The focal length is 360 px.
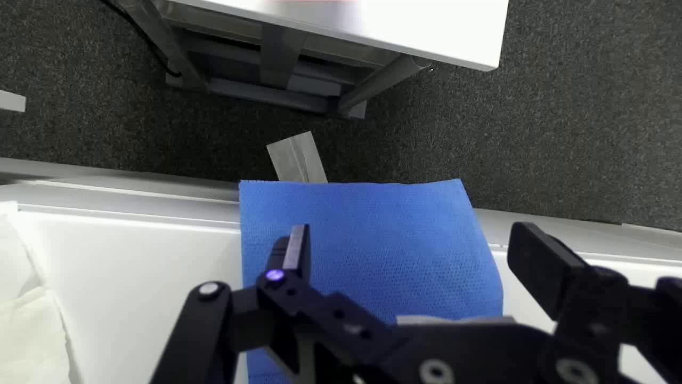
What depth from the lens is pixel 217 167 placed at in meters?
1.17

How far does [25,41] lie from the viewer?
1.04m

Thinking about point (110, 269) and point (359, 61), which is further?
point (359, 61)

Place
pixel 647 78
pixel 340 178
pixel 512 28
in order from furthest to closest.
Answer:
pixel 647 78 → pixel 512 28 → pixel 340 178

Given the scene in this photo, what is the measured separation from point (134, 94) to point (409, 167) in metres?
0.92

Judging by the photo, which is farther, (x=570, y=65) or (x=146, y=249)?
(x=570, y=65)

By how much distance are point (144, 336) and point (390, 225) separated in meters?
0.24

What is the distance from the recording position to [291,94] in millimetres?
1143

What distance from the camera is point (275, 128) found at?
1.20 meters

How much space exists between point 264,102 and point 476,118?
77.3 centimetres

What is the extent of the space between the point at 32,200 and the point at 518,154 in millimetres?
1460

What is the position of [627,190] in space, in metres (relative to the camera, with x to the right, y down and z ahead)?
(1.221, -0.005, 1.526)

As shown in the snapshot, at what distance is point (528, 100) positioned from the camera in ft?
4.58

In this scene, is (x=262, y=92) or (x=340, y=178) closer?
(x=262, y=92)

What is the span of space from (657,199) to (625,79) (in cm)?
53.4

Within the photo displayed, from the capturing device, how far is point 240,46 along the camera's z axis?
1028mm

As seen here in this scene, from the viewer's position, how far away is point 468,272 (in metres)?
0.36

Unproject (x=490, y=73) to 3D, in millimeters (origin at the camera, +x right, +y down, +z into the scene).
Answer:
(578, -437, 1355)

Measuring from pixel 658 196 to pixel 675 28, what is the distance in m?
0.70

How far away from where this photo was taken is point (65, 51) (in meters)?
1.06

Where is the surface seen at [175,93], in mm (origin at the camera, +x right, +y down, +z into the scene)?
(-497, -303, 1130)

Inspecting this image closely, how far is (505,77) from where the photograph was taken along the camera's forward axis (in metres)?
1.37

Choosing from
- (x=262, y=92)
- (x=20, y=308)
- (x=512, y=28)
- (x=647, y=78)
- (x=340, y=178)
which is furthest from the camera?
(x=647, y=78)
